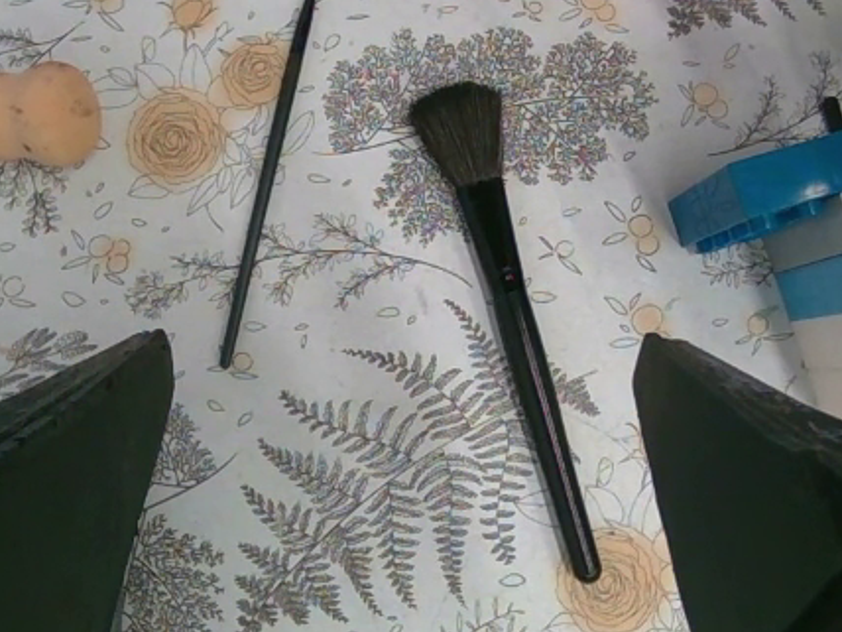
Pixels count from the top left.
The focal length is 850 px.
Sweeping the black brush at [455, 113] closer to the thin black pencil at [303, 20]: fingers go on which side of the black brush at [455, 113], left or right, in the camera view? right
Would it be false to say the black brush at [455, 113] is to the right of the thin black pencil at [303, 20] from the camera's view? no
